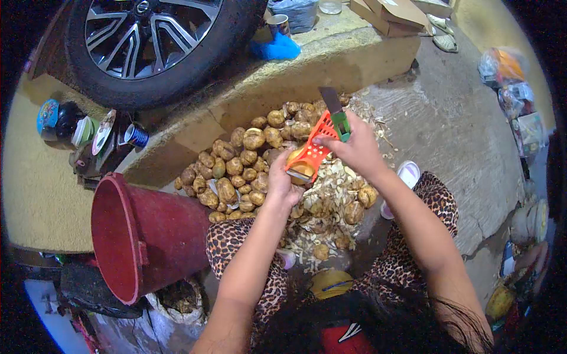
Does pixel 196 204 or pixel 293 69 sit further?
pixel 196 204

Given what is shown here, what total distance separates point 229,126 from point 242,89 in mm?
218

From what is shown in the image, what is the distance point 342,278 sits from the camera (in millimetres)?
578

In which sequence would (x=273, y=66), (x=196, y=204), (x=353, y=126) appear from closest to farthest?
(x=353, y=126) < (x=273, y=66) < (x=196, y=204)

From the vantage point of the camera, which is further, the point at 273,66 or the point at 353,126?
the point at 273,66

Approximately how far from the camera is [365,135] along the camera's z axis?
0.780 feet

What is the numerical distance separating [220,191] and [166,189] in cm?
42.7

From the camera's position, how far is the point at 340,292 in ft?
1.271

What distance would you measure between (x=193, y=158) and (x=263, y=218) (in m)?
0.652

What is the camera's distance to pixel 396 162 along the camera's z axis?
0.680 metres

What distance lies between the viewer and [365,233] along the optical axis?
69.7cm

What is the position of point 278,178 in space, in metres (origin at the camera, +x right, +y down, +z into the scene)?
(-0.008, 0.004, 0.313)

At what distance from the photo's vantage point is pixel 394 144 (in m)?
0.690

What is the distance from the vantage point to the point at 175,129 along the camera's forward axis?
59.5 cm

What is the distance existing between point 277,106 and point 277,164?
18.16 inches

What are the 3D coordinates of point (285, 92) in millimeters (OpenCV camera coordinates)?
(11, -320, 648)

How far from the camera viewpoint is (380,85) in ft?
2.434

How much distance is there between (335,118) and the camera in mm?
222

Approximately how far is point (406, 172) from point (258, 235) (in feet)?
2.084

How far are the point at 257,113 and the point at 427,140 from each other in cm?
77.5

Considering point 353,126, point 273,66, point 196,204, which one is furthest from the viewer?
point 196,204

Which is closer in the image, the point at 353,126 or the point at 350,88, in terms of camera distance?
the point at 353,126

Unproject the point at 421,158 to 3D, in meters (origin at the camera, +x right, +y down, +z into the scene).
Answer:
(0.619, -0.076, 0.639)
